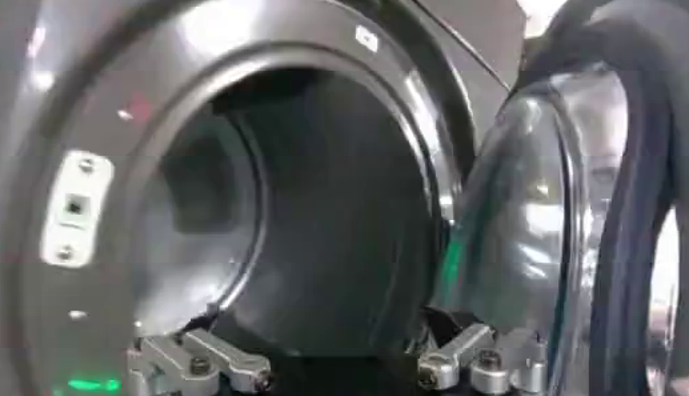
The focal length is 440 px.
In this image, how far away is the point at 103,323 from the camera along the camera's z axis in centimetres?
32.1

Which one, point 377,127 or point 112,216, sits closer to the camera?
point 112,216

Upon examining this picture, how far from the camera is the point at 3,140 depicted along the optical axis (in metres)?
0.263

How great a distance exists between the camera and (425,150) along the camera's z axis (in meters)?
0.605

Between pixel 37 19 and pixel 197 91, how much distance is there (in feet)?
0.399

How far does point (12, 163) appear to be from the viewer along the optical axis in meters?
0.267

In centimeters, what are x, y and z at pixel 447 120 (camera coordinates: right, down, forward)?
(13.8, -10.5, 61.5)

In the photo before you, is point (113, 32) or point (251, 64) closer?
point (113, 32)

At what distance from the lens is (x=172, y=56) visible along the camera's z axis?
343mm

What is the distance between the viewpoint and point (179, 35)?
0.344m

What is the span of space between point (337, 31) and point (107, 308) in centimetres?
35.2

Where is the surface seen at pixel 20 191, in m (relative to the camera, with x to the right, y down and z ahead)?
(-0.212, -0.005, 0.272)

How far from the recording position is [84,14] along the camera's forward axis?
0.942ft

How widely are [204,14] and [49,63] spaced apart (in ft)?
0.423

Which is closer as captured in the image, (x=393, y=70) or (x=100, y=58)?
(x=100, y=58)

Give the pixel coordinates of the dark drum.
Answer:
(300, 232)

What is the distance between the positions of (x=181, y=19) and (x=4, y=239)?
205mm

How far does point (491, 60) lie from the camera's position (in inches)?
27.15
